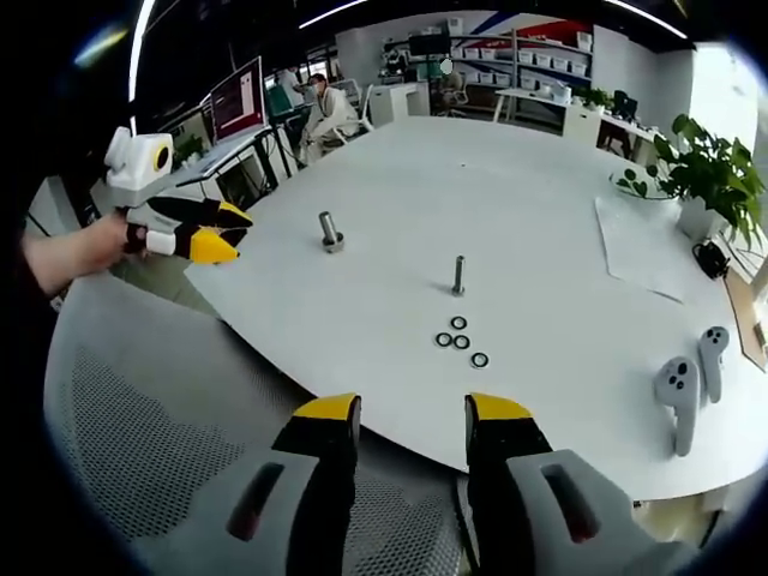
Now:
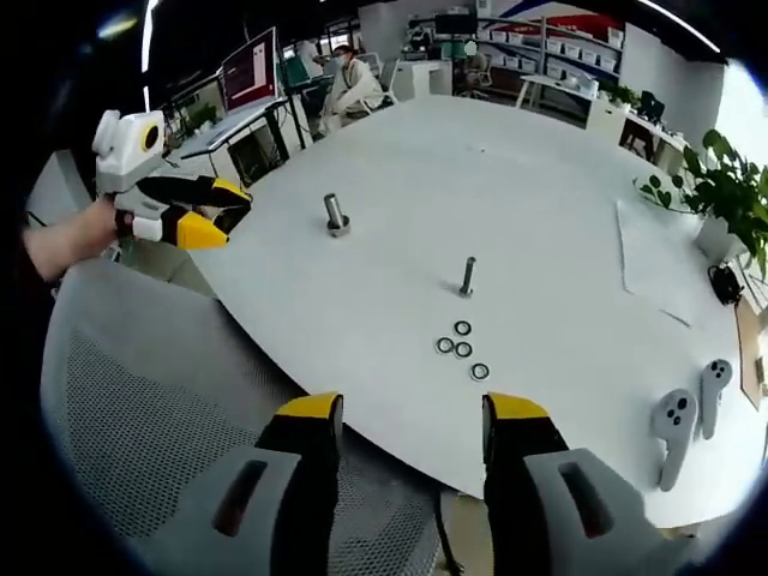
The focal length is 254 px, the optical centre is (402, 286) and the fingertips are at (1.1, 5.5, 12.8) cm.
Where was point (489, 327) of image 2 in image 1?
[484, 319]
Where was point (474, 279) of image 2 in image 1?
[464, 277]
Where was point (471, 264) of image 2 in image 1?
[460, 263]
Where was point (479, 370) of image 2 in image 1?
[479, 359]
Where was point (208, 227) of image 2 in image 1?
[220, 242]
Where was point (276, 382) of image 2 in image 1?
[283, 391]
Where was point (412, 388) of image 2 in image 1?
[416, 382]
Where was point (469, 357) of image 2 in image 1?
[468, 348]
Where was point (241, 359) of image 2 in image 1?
[247, 372]
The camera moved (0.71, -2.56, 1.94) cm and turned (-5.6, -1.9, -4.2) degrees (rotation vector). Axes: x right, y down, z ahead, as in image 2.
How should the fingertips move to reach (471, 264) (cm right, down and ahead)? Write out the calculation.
Same point in image 1: (460, 263)
Lens distortion: small
With the camera's turn undone = (460, 263) rotated by (5.6, 1.9, 4.2) degrees = (472, 242)
Parallax in y = 242 - 264 = -22 px
Pixels from centre = 242 - 286 = -44 px
Depth = (focal length * move down - pixels from centre * move ahead) / parallax = (254 * (-2.56) - (-44) * 1.94) / (-22) = (-650.24 - (-85.36)) / (-22) = -564.88 / (-22) = 25.7 cm
Right of the camera = (x - centre x) * depth / focal length = (471 - 402) * 25.7 / 254 = 7.0 cm
Down from the camera = (y - centre y) * depth / focal length = (264 - 286) * 25.7 / 254 = -2.2 cm
Offset = (right, down, depth) - fingertips = (7.0, -2.2, 25.7) - (1.1, 5.5, 12.8) = (5.9, -7.7, 12.9) cm
Would closing now pinch that exact spot? no
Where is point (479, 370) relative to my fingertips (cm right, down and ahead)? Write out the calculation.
Same point in image 1: (479, 359)
Lens distortion: small
With the camera's turn undone = (479, 359) rotated by (5.6, 1.9, 4.2) degrees = (482, 339)
Parallax in y = 339 - 370 = -31 px
Pixels from centre = 339 - 286 = 53 px
Depth = (focal length * move down - pixels from centre * move ahead) / parallax = (254 * (-2.56) - 53 * 1.94) / (-31) = (-650.24 - 102.82) / (-31) = -753.06 / (-31) = 24.3 cm
Right of the camera: about 8.0 cm
Down from the camera: about 8.7 cm
Offset = (right, down, depth) - fingertips = (8.0, 8.7, 24.3) - (1.1, 5.5, 12.8) = (6.9, 3.2, 11.5) cm
Would closing now pinch that exact spot? no
